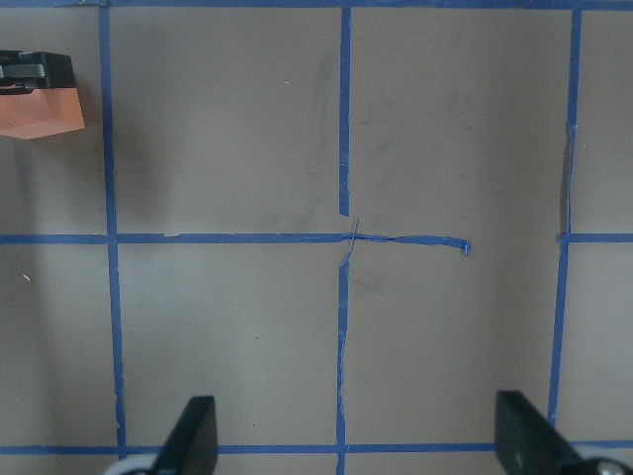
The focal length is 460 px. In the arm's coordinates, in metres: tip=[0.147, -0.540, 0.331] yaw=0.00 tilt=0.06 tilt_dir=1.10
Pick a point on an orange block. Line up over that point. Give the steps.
Orange block: at (43, 113)
Where the gripper would land: (324, 277)
Error right in the image ≈ -0.248 m
Error up in the image ≈ 0.164 m
Image right, in the arm's axes = (cos(yaw), sin(yaw)) = (cos(0.00), sin(0.00)) = (1.000, 0.000)
Image up, in the arm's axes = (-sin(yaw), cos(yaw)) = (0.000, 1.000)
Move = error right × image right + error up × image up = -0.248 × (1.000, 0.000) + 0.164 × (0.000, 1.000) = (-0.248, 0.164) m
New position = tip + move = (0.147, -0.540) + (-0.248, 0.164) = (-0.101, -0.376) m
Distance to move = √((-0.248)² + 0.164²) = 0.297 m
Lined up before moving (within 0.02 m)? 0.297 ≥ 0.02, so no
